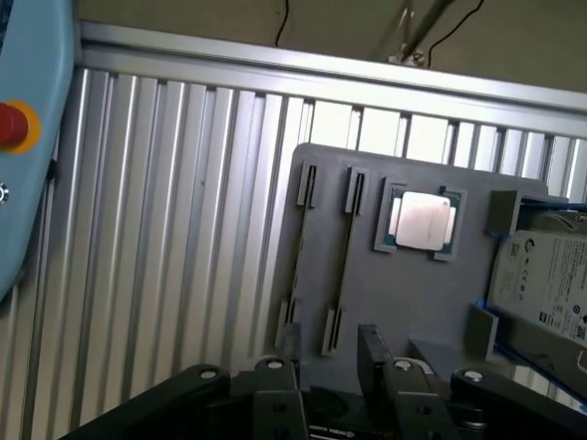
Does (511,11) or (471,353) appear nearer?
(471,353)

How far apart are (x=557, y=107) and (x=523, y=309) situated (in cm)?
17.4

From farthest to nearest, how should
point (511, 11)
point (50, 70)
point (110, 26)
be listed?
point (511, 11), point (110, 26), point (50, 70)

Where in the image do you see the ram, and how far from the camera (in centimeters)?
[343,263], 31.4 centimeters

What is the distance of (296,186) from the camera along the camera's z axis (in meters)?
0.316

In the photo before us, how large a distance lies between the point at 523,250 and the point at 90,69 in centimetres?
36.2

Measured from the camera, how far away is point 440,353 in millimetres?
295

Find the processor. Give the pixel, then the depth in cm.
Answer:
(425, 221), 30.0 cm

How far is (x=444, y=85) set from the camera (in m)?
0.316

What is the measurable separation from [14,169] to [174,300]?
0.151m

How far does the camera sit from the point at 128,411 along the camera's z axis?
84 mm

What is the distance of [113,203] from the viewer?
0.323 meters

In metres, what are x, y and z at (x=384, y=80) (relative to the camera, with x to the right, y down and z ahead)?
(0.073, -0.113, 0.316)

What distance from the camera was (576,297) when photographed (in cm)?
21.9

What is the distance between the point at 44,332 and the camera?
32.6 cm

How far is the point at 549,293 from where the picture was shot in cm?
24.1

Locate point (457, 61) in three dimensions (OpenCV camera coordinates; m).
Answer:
(0.483, -0.467, 1.141)

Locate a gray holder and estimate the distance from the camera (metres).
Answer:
[418, 298], 0.316 metres

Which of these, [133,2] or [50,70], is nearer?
[50,70]

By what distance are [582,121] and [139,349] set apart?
415mm
